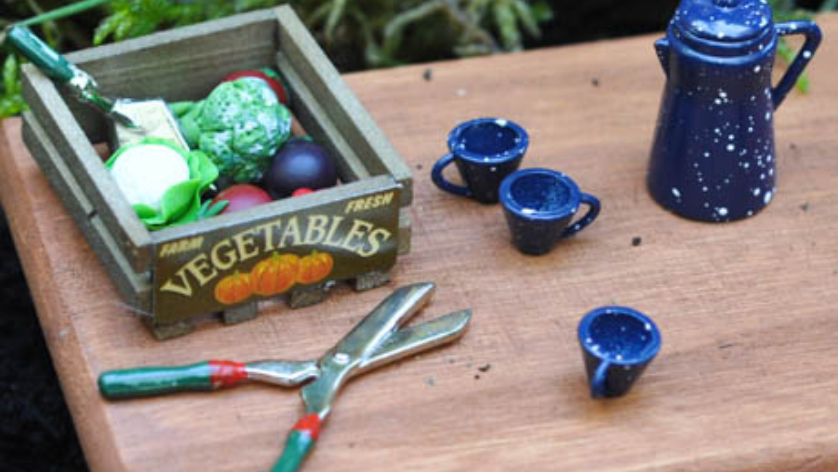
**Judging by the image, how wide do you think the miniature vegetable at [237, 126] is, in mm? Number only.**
11

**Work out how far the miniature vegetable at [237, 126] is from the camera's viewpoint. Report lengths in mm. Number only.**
264

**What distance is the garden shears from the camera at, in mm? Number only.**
248

